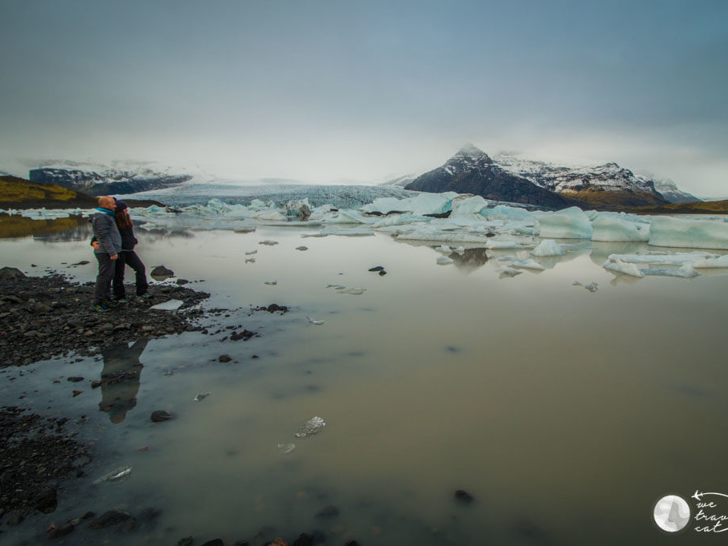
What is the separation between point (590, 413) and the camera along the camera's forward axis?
80.6 inches

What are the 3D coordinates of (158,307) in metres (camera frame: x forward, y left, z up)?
(3.99, 2.26, -0.38)

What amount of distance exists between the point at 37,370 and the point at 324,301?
2583 millimetres

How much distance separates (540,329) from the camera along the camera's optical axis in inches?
135

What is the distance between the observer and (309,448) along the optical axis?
1.76 m

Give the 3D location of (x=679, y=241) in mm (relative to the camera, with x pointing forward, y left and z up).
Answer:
(11191, -9353, 923)

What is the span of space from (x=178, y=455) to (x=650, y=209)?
80.3m

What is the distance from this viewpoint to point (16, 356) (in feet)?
8.92

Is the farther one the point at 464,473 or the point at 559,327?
the point at 559,327

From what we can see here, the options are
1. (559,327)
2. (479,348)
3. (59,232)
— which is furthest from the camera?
(59,232)

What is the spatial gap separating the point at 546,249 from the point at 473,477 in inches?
313

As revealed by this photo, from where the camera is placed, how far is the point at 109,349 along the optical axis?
9.53 feet

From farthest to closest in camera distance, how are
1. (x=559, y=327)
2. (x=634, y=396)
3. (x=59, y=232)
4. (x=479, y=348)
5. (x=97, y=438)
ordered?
(x=59, y=232), (x=559, y=327), (x=479, y=348), (x=634, y=396), (x=97, y=438)

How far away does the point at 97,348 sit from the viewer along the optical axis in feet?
9.59

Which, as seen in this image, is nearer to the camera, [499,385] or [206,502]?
[206,502]

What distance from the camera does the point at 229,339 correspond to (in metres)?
3.13

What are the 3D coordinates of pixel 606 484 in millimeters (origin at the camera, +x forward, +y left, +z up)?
(1556, -1002, -878)

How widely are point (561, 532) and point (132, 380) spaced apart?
2.50 meters

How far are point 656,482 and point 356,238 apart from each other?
1159cm

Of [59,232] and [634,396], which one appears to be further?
[59,232]

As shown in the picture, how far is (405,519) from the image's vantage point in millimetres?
1420

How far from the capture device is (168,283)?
5.21 meters

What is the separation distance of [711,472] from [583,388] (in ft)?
2.42
